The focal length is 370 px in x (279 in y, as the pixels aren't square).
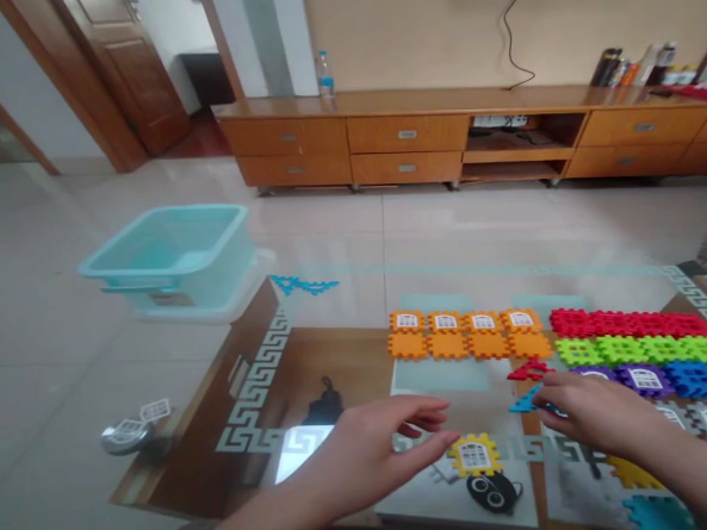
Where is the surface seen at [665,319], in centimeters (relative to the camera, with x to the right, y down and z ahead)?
(44.8, 10.3, 47.7)

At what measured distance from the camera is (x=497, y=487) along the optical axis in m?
0.458

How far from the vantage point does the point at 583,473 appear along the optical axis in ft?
1.844

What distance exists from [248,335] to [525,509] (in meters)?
0.601

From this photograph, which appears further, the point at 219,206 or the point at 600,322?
the point at 219,206

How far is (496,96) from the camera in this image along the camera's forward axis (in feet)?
5.975

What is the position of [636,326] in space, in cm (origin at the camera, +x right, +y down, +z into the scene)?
(40.1, 11.5, 47.3)

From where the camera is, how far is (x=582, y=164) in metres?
1.665

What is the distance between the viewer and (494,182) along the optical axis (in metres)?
1.866

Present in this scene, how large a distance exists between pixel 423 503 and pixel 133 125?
2.822m

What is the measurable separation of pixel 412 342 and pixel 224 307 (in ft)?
1.058

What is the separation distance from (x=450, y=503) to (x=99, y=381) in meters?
1.113

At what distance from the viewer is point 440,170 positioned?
178.7 cm

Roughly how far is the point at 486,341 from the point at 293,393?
0.510 m

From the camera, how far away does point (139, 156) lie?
255.8cm

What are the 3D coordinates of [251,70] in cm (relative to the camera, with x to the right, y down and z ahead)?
(-43.8, -112.7, 183.9)

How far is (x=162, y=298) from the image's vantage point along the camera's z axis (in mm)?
576

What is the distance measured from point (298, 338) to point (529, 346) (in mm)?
639

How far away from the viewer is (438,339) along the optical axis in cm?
50.0
